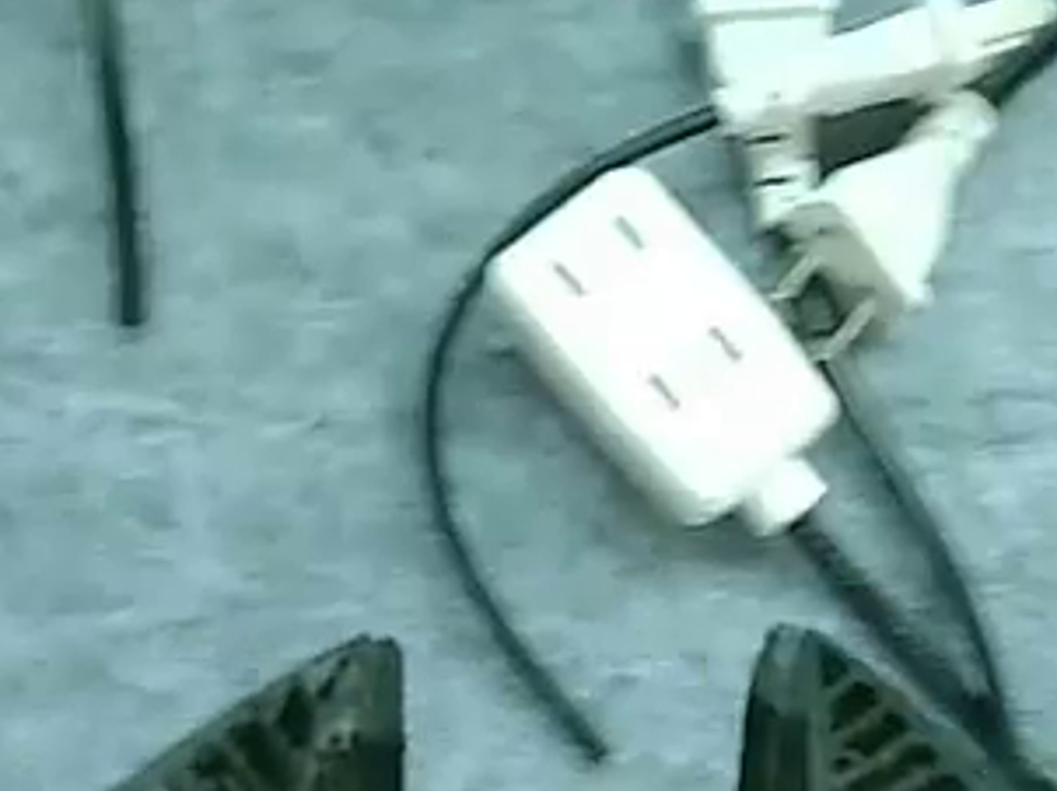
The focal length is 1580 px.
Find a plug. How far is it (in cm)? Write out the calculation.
Pixel: (659, 344)
Opposite edges: (549, 215), (800, 511)
Apparent size = sqrt((800 - 549)**2 + (511 - 215)**2) = 388 px
Actual size ~ 5.8 cm
Distance = focal length * actual size / apparent size = 1580 * 5.8 / 388 = 23.6 cm
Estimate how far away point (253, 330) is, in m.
0.252
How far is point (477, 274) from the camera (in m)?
0.246
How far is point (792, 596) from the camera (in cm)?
24.3
